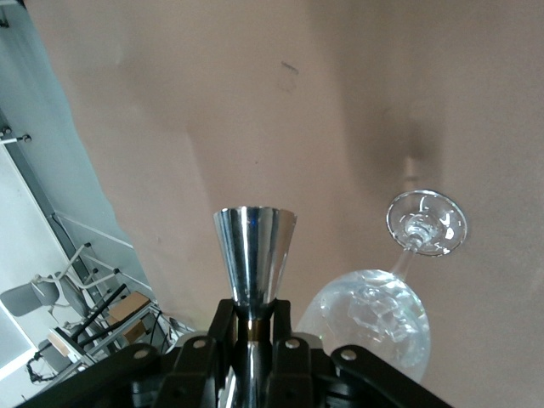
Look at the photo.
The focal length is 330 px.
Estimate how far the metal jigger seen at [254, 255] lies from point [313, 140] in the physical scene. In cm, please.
21.4
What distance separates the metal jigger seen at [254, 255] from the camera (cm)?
14.1
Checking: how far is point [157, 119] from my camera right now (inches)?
18.2
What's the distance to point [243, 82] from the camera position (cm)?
34.5
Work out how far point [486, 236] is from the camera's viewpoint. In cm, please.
27.4
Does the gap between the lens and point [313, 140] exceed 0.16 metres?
Yes.
